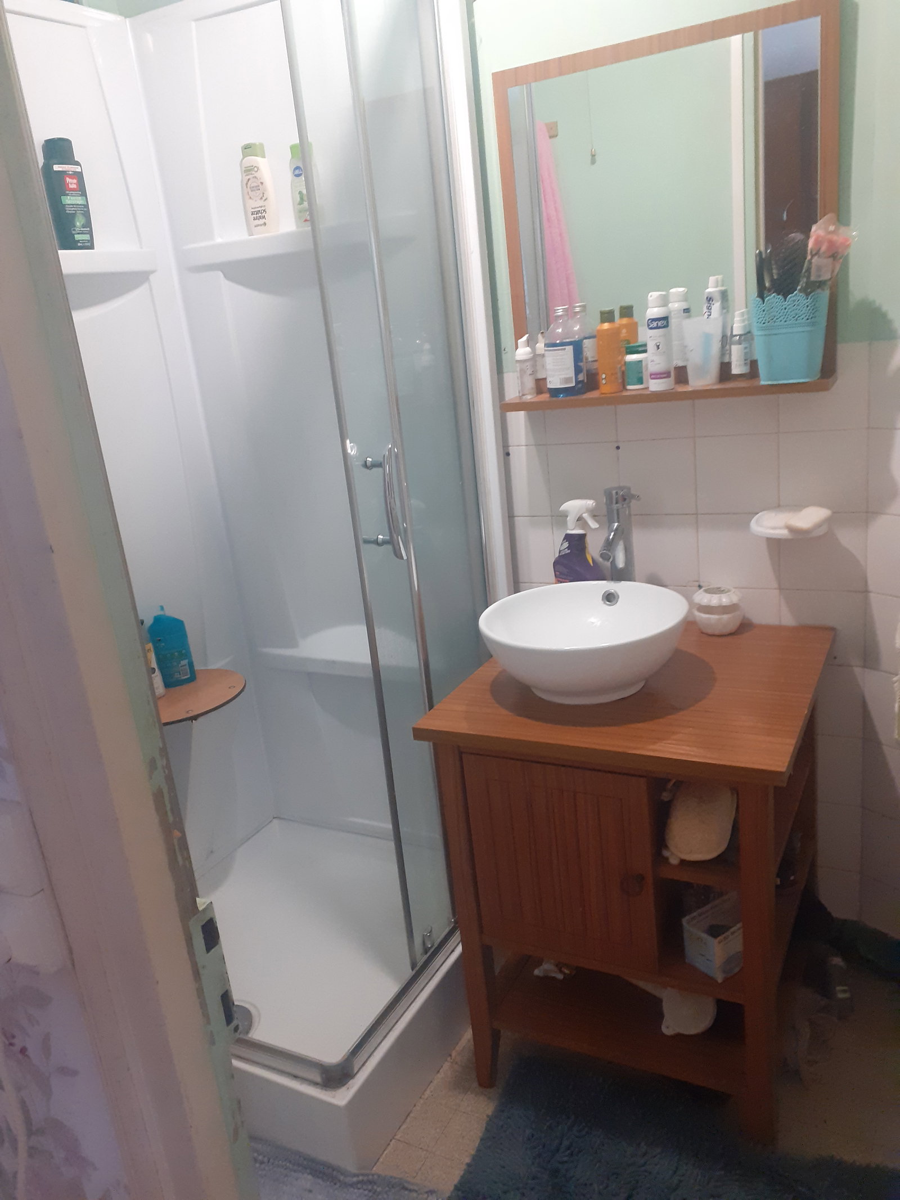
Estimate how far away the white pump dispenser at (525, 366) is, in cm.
183.1
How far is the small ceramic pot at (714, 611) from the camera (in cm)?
183.5
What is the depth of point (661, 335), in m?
1.654
